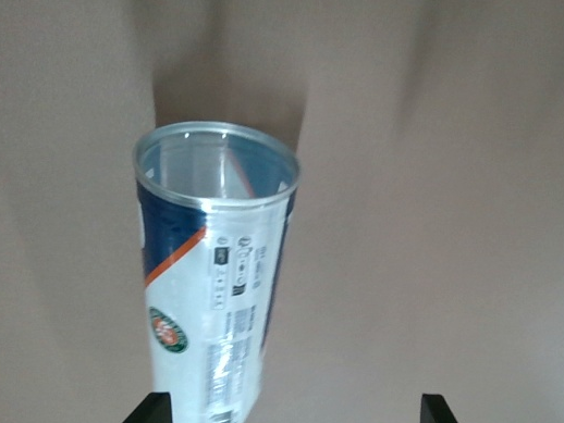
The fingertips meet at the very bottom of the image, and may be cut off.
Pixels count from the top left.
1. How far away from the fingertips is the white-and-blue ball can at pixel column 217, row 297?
roughly 69mm
